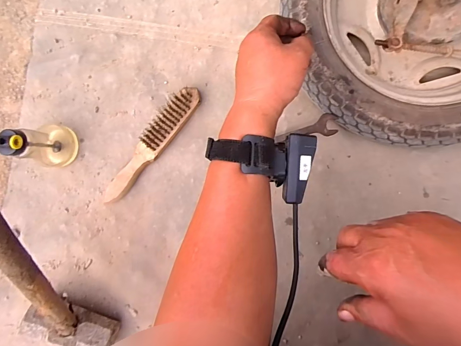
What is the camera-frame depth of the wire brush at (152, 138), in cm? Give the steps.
Edges: (195, 87), (106, 203)
True span across the line of sight ≈ 26.9 cm
Span in the image = √((195 − 106)² + (203 − 87)²) = 146 px
Focal length ≈ 310 px
Depth = focal length × true span / span in the image = 310 × 26.9 / 146 = 57.1 cm
